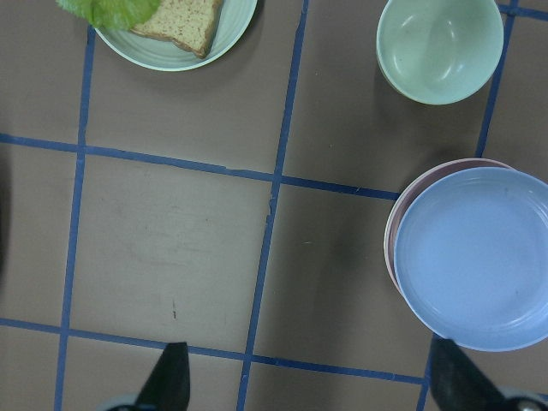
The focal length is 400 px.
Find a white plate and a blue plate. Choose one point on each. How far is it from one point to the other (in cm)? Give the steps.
White plate: at (155, 55), depth ≈ 46.2 cm
Blue plate: at (471, 254), depth ≈ 49.9 cm
Offset in the image plane ≈ 45.4 cm
Depth offset = 49.9 - 46.2 = 3.7 cm
Straight-line distance = sqrt(offset in the image plane^2 + depth offset^2) = sqrt(45.4^2 + 3.7^2) = 45.6 cm
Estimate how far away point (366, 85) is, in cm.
47.8
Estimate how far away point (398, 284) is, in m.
0.47
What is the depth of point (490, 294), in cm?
50.2
